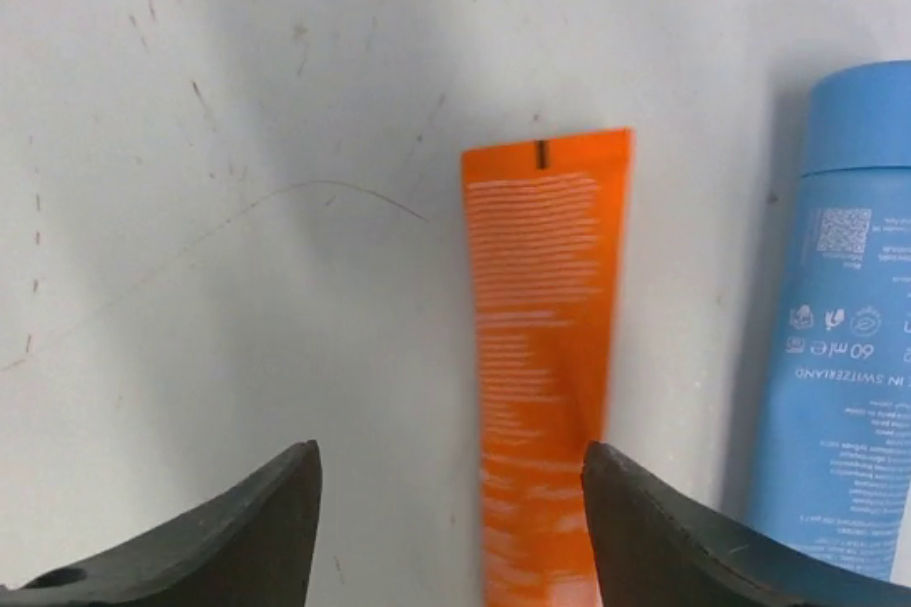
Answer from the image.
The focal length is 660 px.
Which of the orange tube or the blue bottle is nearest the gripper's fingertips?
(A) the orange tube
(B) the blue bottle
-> A
